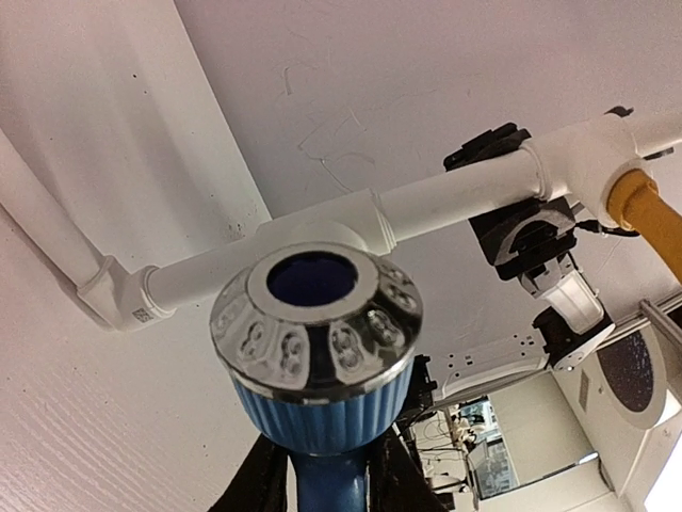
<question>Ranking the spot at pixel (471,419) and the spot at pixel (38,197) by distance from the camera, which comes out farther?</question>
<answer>the spot at pixel (471,419)</answer>
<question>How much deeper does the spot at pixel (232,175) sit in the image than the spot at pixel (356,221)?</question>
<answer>32.5 cm</answer>
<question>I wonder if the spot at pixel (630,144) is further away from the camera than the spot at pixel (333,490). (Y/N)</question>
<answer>Y</answer>
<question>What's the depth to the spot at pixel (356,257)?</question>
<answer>7.4 cm</answer>
